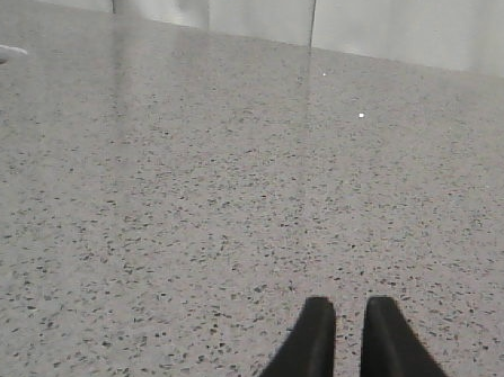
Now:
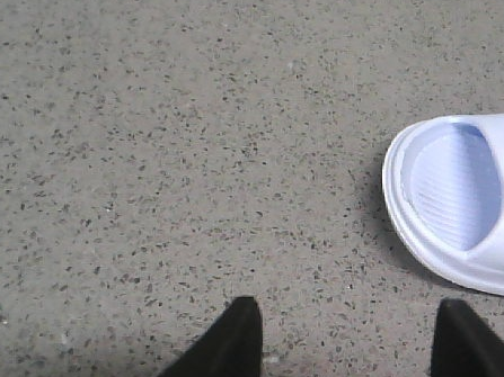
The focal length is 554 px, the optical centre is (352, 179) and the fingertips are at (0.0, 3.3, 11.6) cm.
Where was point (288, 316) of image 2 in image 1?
out of view
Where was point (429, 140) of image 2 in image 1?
out of view
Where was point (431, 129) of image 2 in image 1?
out of view
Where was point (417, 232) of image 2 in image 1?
out of view
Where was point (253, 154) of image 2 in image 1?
[478, 226]
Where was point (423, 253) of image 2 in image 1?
out of view
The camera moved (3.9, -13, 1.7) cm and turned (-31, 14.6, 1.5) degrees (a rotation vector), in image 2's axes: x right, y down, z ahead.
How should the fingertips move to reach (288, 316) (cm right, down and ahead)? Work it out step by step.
Same point in image 1: out of view, so can't triangulate
Depth ~ 23.2 cm
Right of the camera = (x - centre x) * depth / focal length = (288 - 352) * 23.2 / 554 = -2.7 cm
Down from the camera = (y - centre y) * depth / focal length = (316 - 179) * 23.2 / 554 = 5.7 cm
Offset = (right, down, depth) - fingertips = (-2.7, 5.7, 23.2) - (0.0, 3.3, 11.6) = (-2.7, 2.4, 11.6) cm
If I closed now, would that point be between the fingertips? no
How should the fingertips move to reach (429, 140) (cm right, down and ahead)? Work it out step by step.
Same point in image 1: out of view, so can't triangulate
Depth ~ 27.5 cm
Right of the camera = (x - centre x) * depth / focal length = (429 - 352) * 27.5 / 554 = 3.8 cm
Down from the camera = (y - centre y) * depth / focal length = (140 - 179) * 27.5 / 554 = -1.9 cm
Offset = (right, down, depth) - fingertips = (3.8, -1.9, 27.5) - (0.0, 3.3, 11.6) = (3.8, -5.2, 15.9) cm
If I closed now, would that point be between the fingertips? no
